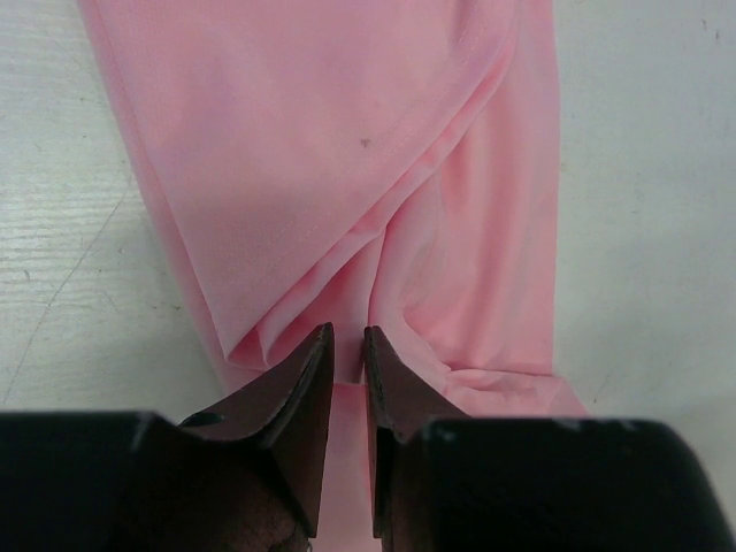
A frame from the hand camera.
1. How far off are the gripper fingertips from the pink cloth seen at (346, 161)?
about 7.9 centimetres
